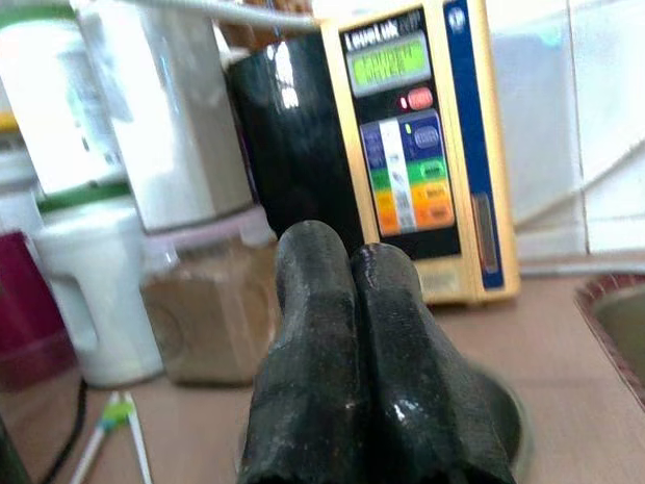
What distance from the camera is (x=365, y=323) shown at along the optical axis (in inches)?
2.81

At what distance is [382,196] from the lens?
0.390 meters

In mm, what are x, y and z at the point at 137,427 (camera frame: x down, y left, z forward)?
(149, 149, 334)

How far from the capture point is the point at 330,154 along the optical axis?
395 mm

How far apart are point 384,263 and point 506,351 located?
297 millimetres

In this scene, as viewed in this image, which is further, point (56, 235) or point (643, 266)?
point (643, 266)

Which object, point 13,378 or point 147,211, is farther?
point 13,378

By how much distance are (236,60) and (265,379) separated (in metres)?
0.405

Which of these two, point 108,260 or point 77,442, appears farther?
point 108,260

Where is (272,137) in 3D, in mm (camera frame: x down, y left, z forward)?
(-102, 50, 411)

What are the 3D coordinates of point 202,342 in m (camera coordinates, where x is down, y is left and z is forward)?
(0.087, 0.104, 0.359)

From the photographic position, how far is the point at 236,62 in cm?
40.6

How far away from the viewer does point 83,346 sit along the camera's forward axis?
1.342 feet

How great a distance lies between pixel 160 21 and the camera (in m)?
0.349

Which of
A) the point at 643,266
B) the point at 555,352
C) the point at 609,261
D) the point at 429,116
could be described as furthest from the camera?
the point at 609,261

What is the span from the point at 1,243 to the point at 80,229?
0.149 m

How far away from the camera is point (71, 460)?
0.310m

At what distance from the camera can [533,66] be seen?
1.573 ft

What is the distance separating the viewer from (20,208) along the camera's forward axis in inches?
20.69

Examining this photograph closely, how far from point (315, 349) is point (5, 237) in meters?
0.537

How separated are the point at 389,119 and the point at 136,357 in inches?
12.92

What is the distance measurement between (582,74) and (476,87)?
0.208m

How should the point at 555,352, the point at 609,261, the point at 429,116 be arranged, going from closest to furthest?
1. the point at 555,352
2. the point at 429,116
3. the point at 609,261
